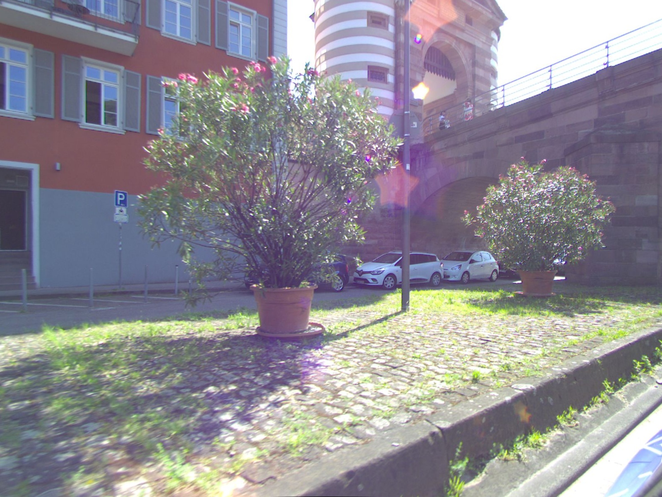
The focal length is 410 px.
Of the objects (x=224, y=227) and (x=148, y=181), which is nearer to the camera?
(x=224, y=227)

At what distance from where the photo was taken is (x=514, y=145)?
16181 mm

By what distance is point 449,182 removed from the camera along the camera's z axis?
18.7 m

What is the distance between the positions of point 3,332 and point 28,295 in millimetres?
5104

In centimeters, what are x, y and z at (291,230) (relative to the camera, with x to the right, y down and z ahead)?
(-45, -19, 461)

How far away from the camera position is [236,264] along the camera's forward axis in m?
5.40

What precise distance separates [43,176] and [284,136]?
522 inches

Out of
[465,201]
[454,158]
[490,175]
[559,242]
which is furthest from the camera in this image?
[465,201]

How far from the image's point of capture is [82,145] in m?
13.9

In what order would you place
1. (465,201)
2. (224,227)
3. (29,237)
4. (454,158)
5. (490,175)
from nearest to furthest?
1. (224,227)
2. (29,237)
3. (490,175)
4. (454,158)
5. (465,201)

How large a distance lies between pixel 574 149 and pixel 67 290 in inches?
668

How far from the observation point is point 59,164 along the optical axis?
13.4 m

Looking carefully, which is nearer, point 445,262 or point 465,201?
point 445,262

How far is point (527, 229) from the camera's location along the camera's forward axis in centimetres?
883

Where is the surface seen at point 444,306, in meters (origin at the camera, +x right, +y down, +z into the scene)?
(2.07, 1.02, 7.57)

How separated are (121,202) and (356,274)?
8735mm

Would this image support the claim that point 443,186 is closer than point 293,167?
No

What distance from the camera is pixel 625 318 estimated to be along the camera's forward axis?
6104 millimetres

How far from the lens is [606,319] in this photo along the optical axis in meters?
6.08

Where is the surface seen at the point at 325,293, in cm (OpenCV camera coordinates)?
(-21, 150, 1431)

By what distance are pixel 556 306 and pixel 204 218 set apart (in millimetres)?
6372

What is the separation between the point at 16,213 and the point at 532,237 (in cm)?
2022

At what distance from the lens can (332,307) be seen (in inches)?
301
